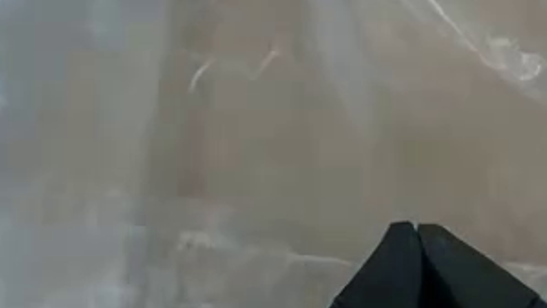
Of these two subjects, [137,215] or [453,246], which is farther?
[137,215]

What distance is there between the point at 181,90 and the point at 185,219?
1.02 inches

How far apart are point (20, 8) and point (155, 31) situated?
1.09 inches

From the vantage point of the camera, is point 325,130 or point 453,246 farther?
point 325,130

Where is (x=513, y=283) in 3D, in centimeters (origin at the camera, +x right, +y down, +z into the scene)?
(3.2, 1.7, 7.5)

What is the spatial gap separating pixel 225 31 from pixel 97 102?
29mm

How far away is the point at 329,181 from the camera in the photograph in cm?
11.4

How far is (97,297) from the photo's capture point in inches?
4.46

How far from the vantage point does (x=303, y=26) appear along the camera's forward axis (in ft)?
0.40

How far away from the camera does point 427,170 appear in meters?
0.11

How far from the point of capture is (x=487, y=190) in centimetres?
11.2

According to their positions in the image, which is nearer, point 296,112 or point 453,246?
point 453,246

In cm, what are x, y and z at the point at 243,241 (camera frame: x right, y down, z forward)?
(-0.5, 1.6, 11.3)

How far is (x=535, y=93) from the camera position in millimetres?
115

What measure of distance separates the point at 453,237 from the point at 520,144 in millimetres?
32

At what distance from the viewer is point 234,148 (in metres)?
0.12

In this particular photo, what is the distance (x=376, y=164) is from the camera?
11.4cm

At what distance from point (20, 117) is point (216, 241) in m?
0.04

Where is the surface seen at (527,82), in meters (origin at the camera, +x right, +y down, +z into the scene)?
(0.053, -0.015, 0.116)

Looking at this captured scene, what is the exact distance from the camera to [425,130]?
0.12 m

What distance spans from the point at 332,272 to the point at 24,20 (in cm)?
8.0
